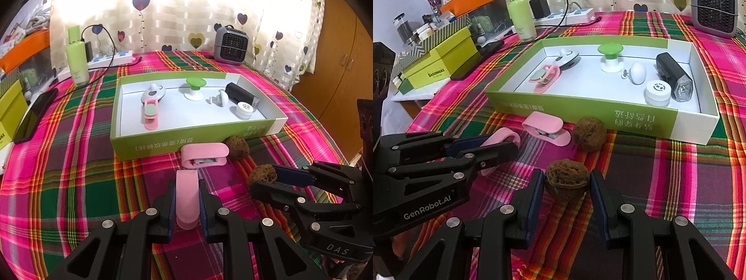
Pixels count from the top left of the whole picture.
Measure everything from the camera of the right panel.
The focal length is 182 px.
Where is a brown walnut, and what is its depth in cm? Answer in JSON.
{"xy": [567, 184], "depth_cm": 10.8}
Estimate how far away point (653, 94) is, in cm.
15.6
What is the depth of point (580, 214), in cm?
12.0
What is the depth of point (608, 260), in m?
0.093
